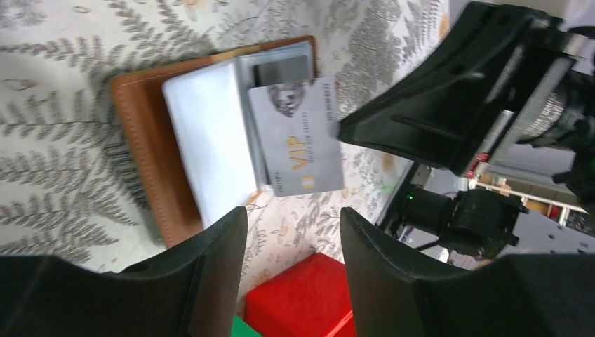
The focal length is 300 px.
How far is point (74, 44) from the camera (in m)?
0.128
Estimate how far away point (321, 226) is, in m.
0.322
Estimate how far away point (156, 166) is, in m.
0.160
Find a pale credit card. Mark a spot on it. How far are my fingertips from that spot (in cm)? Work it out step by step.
Where the fingertips would meet: at (294, 209), depth: about 14.9 cm
Pale credit card: at (294, 107), depth: about 18.3 cm
Ahead = object depth - fingertip depth = 18.3 - 14.9 = 3.4 cm
Right of the fingertips: about -0.1 cm
Down from the fingertips: about -5.8 cm
Distance = sqrt(ahead^2 + right^2 + down^2) = sqrt(3.4^2 + (-0.1)^2 + (-5.8)^2) = 6.7 cm
